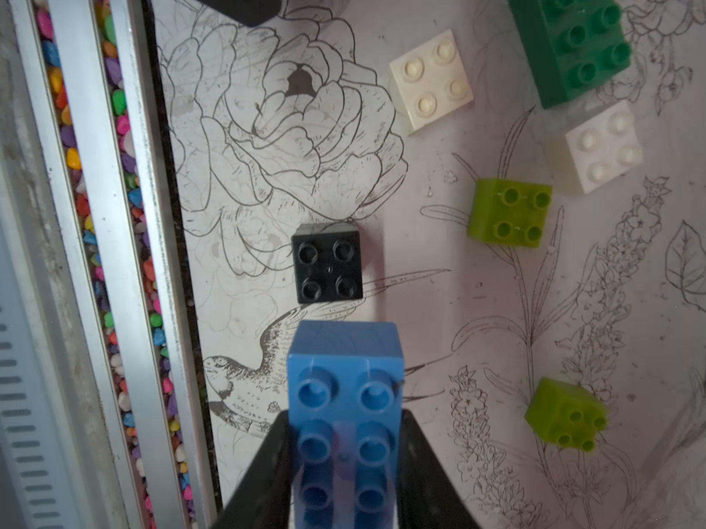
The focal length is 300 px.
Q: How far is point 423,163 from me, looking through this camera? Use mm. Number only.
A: 168
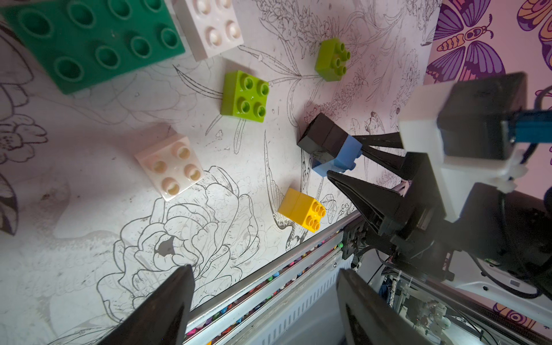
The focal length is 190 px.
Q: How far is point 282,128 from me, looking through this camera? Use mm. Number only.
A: 212
